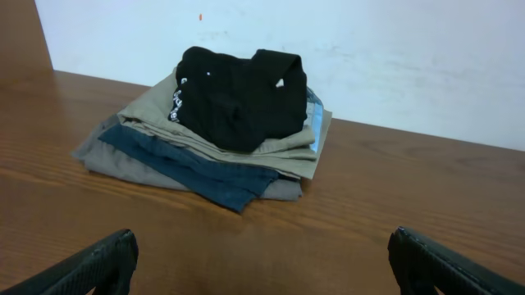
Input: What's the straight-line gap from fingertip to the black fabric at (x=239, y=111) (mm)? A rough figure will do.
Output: 262mm
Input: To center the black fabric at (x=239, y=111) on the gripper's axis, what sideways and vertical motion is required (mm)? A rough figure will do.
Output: left 31mm, then down 36mm
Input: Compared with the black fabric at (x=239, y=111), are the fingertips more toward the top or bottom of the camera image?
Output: bottom
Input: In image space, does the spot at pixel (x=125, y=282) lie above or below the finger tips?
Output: below
